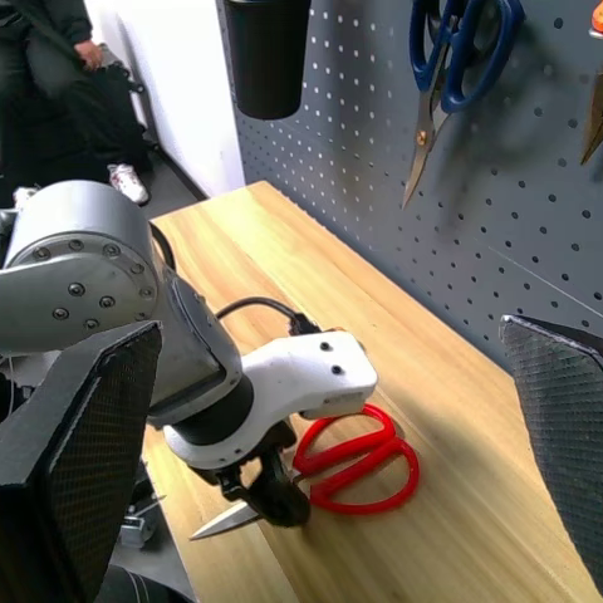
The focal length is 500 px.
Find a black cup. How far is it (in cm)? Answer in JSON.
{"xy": [265, 28], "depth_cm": 39.7}
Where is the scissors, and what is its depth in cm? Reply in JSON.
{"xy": [439, 81], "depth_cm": 32.3}
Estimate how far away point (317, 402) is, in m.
0.28
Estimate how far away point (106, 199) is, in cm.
19.4
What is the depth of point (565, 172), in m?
0.30
